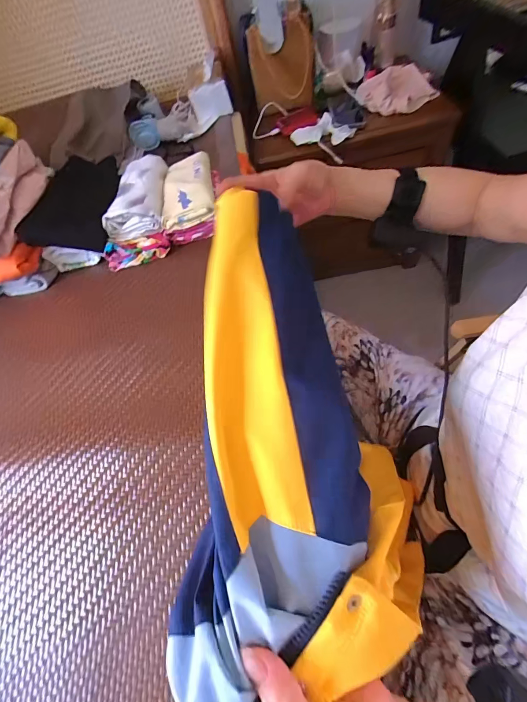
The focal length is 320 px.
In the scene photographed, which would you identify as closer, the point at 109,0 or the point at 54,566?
the point at 54,566

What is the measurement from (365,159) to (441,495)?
31.47 inches

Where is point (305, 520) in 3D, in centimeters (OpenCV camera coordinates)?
(2.8, 11.2, 20.9)

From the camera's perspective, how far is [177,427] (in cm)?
40.3

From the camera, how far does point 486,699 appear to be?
0.714ft

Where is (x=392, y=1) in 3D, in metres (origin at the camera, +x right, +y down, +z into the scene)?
(0.331, -0.894, 0.812)

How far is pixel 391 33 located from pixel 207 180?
0.784 meters

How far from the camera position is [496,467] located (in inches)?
9.83

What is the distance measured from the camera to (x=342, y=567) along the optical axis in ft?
0.663

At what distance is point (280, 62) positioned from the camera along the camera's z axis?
2.580 ft

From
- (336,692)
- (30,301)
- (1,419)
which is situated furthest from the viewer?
(30,301)

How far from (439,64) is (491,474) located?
1.045 meters

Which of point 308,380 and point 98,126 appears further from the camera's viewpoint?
point 98,126

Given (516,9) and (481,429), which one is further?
(516,9)

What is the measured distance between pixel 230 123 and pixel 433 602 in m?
1.048

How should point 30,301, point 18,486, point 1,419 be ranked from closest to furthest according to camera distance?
point 18,486
point 1,419
point 30,301

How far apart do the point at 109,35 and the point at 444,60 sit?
849 millimetres

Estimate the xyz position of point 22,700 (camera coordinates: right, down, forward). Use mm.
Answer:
(-221, 320, 291)

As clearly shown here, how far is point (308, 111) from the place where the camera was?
80.8 cm

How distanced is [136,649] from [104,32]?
1200 mm

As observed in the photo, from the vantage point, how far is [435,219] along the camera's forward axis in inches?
15.84

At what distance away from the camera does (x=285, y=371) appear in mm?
245

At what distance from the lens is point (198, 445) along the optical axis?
0.383m
